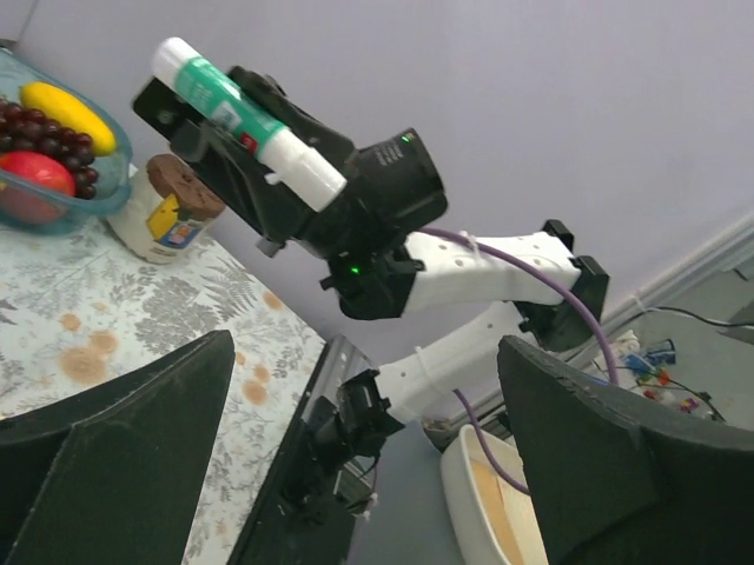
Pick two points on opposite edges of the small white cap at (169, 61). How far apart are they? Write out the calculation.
Actual span ≈ 1.8 cm
Edge pixels: (157, 77), (185, 43)
Span in pixels = sqrt((185 - 157)^2 + (77 - 43)^2) = 44 px
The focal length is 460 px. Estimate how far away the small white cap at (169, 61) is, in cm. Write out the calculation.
Depth = focal length * actual span / span in pixels = 460 * 1.8 / 44 = 18.8 cm
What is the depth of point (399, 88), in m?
0.71
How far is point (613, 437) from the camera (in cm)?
7.8
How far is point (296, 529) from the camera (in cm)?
53.3
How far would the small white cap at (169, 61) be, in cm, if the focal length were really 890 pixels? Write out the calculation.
Depth = focal length * actual span / span in pixels = 890 * 1.8 / 44 = 36.4 cm
